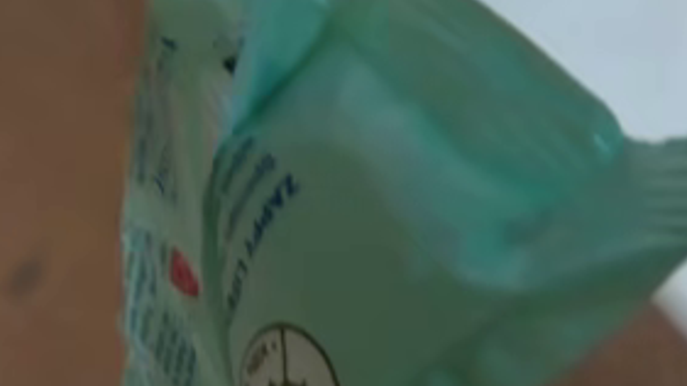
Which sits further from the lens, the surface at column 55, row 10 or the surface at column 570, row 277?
The surface at column 55, row 10 sits farther back.
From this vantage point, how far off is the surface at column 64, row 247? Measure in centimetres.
Roughly 37.1 cm.
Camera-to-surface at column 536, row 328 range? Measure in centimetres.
6.5 cm.
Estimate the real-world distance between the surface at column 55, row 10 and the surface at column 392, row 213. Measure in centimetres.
Roughly 36.1 cm.
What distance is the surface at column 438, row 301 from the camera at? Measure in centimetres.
I'd say 6.5 cm.
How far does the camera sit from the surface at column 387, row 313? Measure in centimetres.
About 6.6 cm.
